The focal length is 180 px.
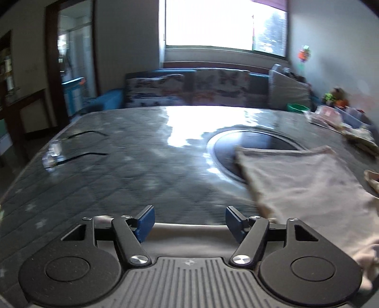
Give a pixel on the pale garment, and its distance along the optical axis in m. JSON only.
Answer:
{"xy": [308, 184], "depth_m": 0.271}

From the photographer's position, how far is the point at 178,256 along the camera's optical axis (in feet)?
0.569

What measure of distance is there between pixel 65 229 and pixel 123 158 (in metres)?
0.186

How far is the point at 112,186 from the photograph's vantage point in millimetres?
270

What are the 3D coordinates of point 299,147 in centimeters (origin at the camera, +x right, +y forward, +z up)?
(28.2, 39.9, 5.1)

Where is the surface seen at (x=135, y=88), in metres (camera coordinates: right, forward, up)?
(-0.588, 1.671, 0.834)

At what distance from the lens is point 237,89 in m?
1.755

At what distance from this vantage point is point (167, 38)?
217.8 centimetres

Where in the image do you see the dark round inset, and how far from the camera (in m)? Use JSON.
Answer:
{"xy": [251, 142], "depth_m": 0.412}

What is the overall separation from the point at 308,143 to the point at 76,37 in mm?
4535

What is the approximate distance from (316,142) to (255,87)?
1696mm

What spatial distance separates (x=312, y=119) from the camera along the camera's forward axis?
1.909ft

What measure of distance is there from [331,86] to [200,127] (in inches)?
88.19

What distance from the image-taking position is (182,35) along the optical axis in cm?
216.2

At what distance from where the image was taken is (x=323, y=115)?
59.5cm

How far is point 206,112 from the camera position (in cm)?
57.6

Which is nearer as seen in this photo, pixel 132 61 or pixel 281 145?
pixel 281 145

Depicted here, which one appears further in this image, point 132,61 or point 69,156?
point 132,61

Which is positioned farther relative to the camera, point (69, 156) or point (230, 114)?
point (230, 114)
